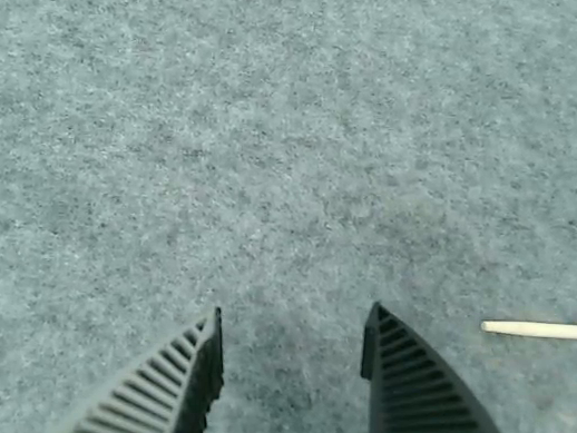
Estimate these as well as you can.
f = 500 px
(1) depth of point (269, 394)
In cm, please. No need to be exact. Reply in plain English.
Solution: Its depth is about 16 centimetres.
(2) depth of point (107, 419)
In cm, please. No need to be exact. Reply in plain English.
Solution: Its depth is about 9 centimetres.
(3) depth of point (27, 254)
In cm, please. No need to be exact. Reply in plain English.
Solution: Its depth is about 16 centimetres.
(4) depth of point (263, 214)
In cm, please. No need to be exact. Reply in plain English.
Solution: Its depth is about 18 centimetres.
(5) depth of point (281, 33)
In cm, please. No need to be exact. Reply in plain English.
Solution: Its depth is about 21 centimetres.
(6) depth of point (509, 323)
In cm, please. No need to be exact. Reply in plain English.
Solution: Its depth is about 18 centimetres.
